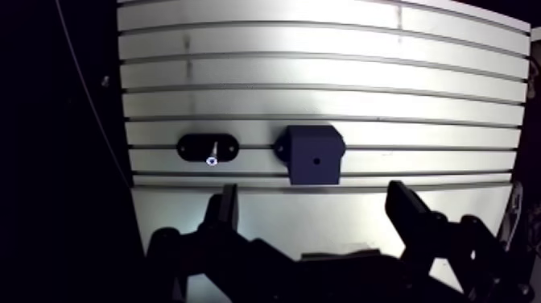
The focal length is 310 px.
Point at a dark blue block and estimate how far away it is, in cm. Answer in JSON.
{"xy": [314, 153], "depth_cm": 44.1}
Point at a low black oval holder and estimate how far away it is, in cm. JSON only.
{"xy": [207, 147], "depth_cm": 49.9}
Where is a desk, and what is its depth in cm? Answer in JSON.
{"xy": [451, 113], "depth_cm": 48.2}
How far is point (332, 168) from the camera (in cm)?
44.7
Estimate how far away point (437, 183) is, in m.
0.527
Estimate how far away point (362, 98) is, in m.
0.481
